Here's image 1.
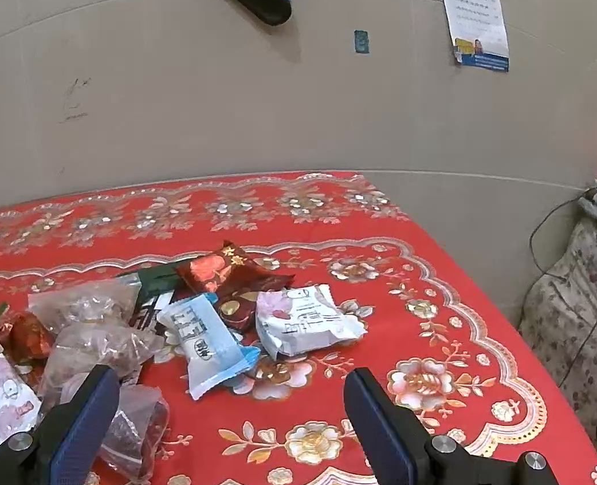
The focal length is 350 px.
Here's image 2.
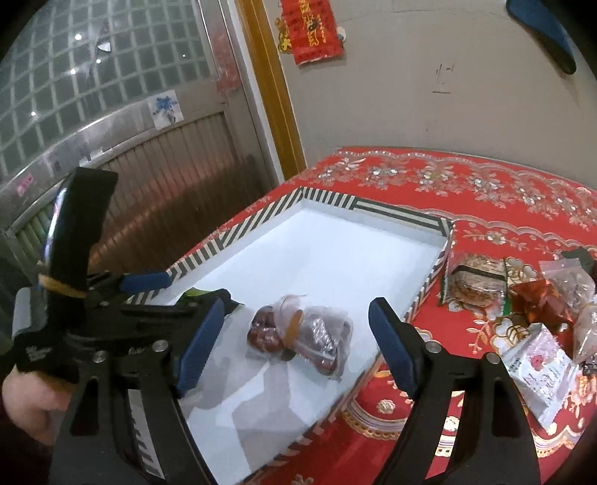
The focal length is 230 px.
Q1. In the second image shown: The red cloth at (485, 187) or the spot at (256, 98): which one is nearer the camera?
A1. the red cloth at (485, 187)

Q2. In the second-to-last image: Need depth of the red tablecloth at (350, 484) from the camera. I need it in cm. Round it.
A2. about 14 cm

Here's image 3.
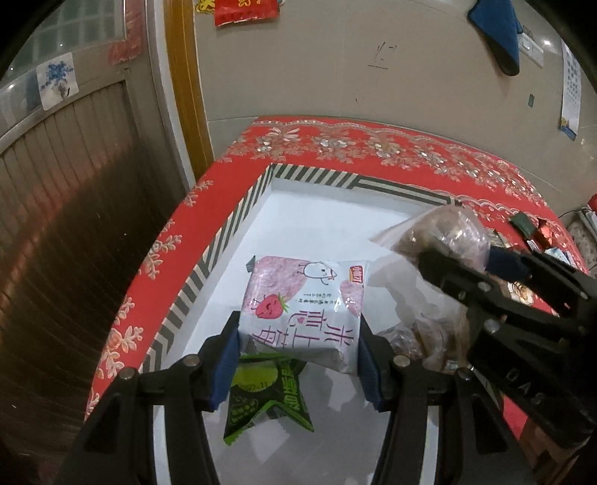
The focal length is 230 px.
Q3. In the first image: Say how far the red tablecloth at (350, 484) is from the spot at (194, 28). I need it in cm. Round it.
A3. about 68 cm

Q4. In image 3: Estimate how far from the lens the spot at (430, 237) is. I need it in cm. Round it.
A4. about 11 cm

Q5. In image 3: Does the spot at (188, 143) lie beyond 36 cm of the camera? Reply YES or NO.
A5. YES

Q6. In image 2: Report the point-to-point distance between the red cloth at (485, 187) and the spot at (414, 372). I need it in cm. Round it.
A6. about 40 cm

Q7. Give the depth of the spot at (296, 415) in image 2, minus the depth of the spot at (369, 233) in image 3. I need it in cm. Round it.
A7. -10 cm

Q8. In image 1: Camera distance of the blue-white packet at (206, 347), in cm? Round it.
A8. about 20 cm

